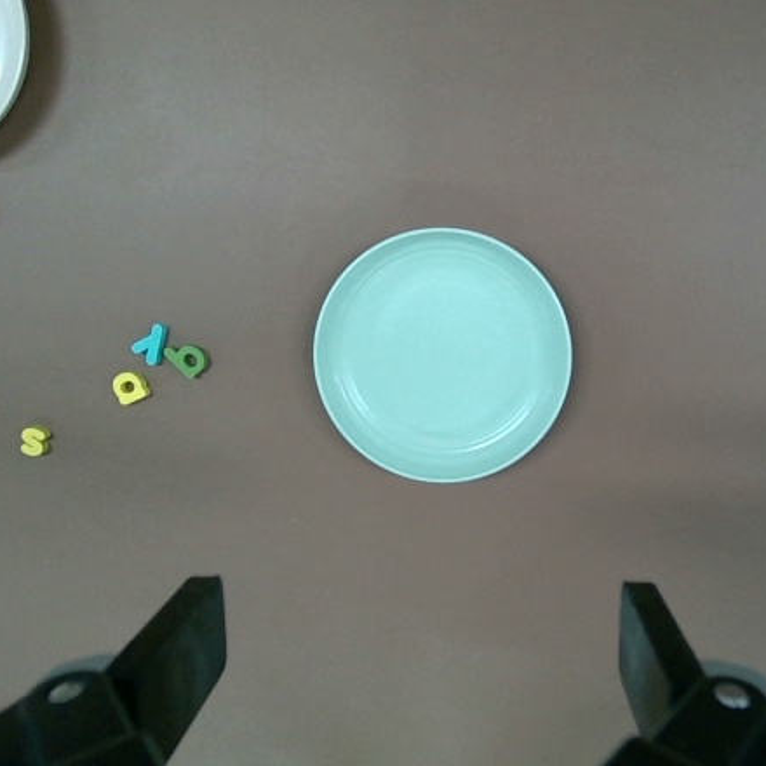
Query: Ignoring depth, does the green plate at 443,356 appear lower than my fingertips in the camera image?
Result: no
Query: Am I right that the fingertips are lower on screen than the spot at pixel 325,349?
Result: yes
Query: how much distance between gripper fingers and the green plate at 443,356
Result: 37.9 centimetres
